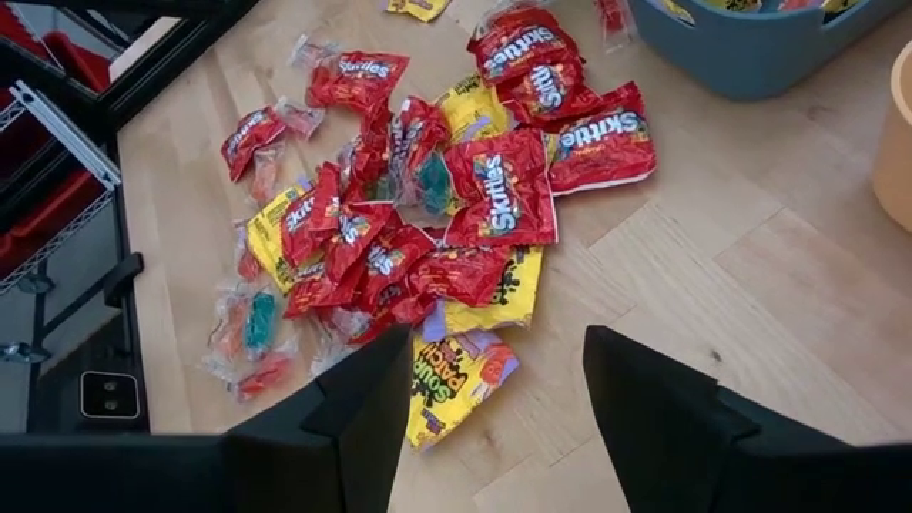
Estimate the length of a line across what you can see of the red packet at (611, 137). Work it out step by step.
Physical size ~ 5.6 cm
Edge pixels: (559, 150), (648, 128)
Size in the image = sqrt((648 - 559)**2 + (150 - 128)**2) = 92 px
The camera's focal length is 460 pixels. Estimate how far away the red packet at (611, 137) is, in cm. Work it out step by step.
Depth = focal length * physical size / size in the image = 460 * 5.6 / 92 = 28.0 cm
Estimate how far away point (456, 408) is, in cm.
26.8
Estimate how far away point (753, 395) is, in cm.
22.3
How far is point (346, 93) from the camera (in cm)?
42.7
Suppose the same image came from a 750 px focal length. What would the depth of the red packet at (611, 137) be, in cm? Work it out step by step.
Depth = focal length * physical size / size in the image = 750 * 5.6 / 92 = 45.7 cm
